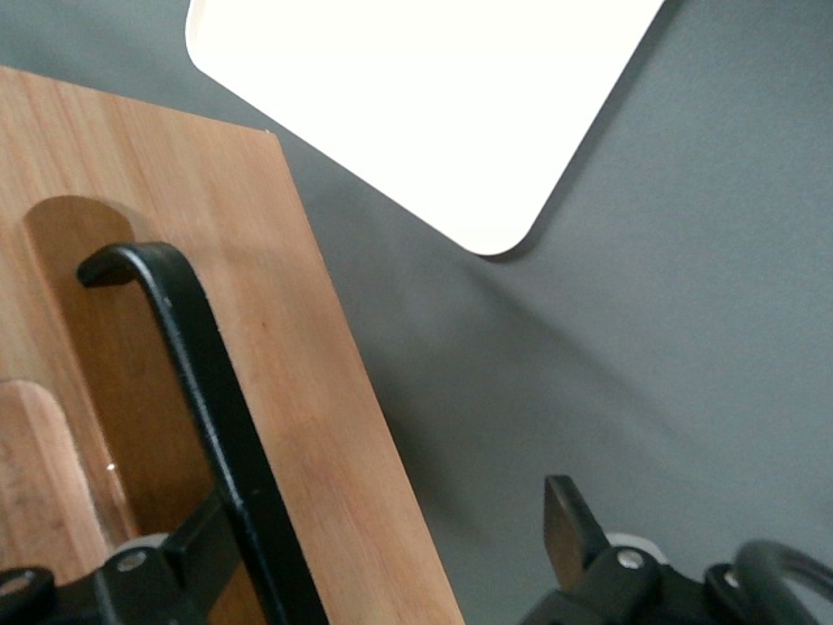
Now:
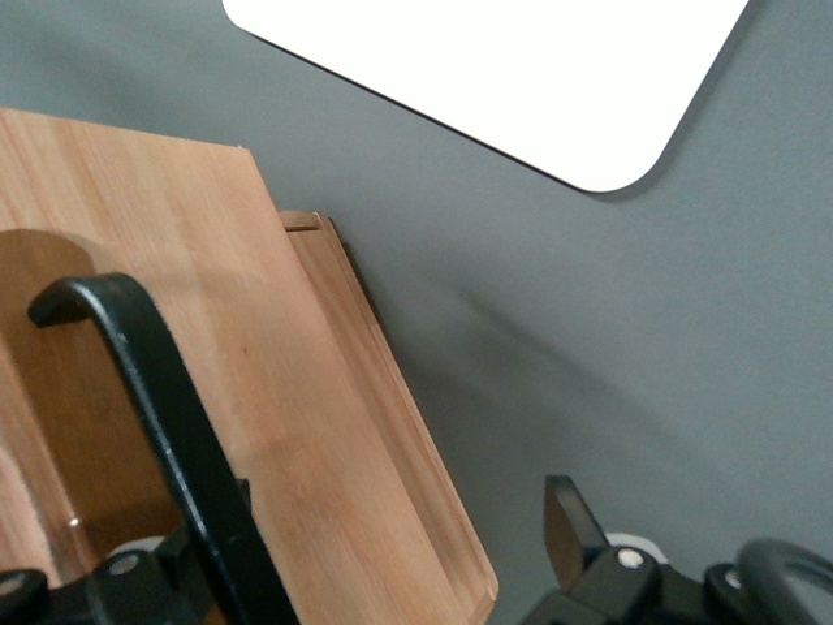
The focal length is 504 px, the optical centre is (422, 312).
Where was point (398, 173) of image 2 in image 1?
[326, 216]
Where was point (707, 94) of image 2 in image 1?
[570, 181]
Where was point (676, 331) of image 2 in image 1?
[540, 378]
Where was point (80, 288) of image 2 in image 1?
moved
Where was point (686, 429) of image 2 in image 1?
[545, 461]
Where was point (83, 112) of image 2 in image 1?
hidden
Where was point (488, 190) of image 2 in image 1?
[397, 240]
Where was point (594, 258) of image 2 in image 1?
[478, 308]
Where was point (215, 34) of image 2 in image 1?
[181, 72]
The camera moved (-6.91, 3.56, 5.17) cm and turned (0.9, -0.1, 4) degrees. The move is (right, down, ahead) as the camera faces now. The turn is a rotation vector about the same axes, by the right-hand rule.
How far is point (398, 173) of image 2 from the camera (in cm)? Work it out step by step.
Match in image 1: (326, 216)
Lens distortion: small
Without the rotation = (326, 216) rotated by (-0.9, 0.1, -4) degrees = (321, 231)
Parallax in x = 321 − 398 = -77 px
Pixels from centre = 321 − 422 = -101 px
Depth = (focal length × move right − pixels from centre × move ahead) ÷ parallax = (504 × (-6.91) − (-101) × 5.17) ÷ (-77) = (-3482.64 − (-522.17)) ÷ (-77) = -2960.47 ÷ (-77) = 38.4 cm
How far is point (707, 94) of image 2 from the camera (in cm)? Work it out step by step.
Match in image 1: (570, 181)
Lens distortion: small
Without the rotation = (570, 181) rotated by (-0.9, 0.1, -4) degrees = (561, 179)
Parallax in x = 561 − 707 = -146 px
Pixels from centre = 561 − 422 = 139 px
Depth = (focal length × move right − pixels from centre × move ahead) ÷ parallax = (504 × (-6.91) − 139 × 5.17) ÷ (-146) = (-3482.64 − 718.63) ÷ (-146) = -4201.27 ÷ (-146) = 28.8 cm
